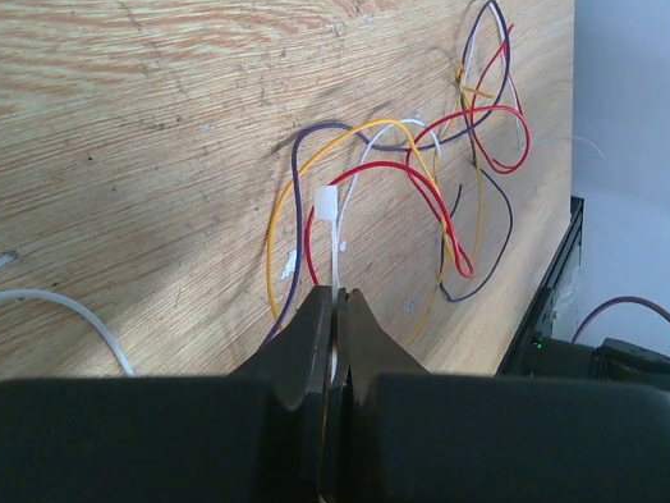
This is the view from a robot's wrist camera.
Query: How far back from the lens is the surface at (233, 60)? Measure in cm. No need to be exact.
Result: 16 cm
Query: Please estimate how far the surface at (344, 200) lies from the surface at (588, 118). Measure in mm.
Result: 569 mm
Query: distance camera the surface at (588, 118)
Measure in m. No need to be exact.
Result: 0.66 m
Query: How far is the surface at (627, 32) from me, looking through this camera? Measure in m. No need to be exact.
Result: 0.59 m
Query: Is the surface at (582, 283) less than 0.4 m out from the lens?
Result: no
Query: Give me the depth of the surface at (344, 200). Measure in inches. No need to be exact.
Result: 9 in
